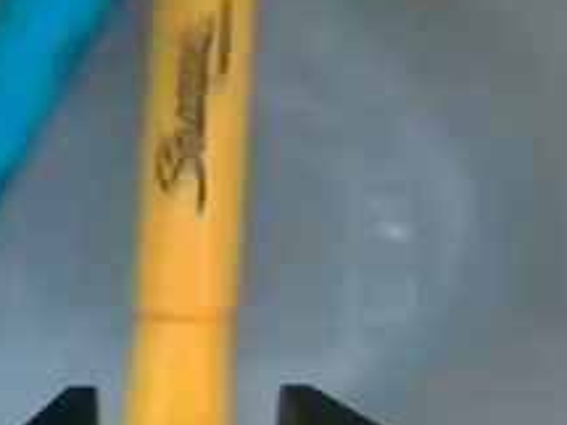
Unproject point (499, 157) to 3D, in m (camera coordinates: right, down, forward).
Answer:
(0.041, -0.010, 0.181)

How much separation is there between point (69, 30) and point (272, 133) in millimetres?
45

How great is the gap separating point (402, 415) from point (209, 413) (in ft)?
0.177

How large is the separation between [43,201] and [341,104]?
6.2 centimetres

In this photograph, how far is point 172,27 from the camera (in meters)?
0.141

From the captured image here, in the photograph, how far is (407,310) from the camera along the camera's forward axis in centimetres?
18.1

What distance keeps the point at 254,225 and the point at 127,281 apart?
0.028 metres

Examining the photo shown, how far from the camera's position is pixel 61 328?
0.169 meters

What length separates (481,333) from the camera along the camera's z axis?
0.607 ft

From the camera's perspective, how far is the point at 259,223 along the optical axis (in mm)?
175

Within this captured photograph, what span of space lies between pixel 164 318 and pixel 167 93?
3.7cm

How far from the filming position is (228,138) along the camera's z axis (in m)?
0.143

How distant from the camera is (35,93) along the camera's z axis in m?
0.156

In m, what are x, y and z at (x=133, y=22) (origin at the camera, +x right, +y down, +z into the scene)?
(-0.029, -0.037, 0.165)

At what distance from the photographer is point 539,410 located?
0.623 feet

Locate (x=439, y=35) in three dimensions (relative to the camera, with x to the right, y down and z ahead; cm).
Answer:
(2.9, -3.4, 17.7)

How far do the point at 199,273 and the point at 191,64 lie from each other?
34 mm

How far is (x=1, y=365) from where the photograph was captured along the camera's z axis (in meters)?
0.169
